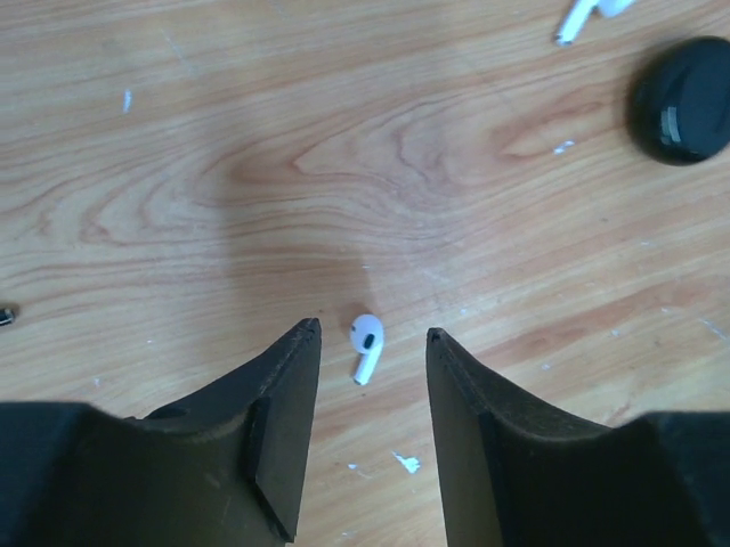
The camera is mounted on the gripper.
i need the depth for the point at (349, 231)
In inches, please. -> 6.9 inches from the camera.
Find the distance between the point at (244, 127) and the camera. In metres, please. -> Around 0.156 metres.
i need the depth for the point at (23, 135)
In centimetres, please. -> It's about 14.1 centimetres away.
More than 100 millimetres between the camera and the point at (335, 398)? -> yes
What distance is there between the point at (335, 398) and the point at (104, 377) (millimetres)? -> ~92 millimetres
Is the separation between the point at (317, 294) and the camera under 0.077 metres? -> no
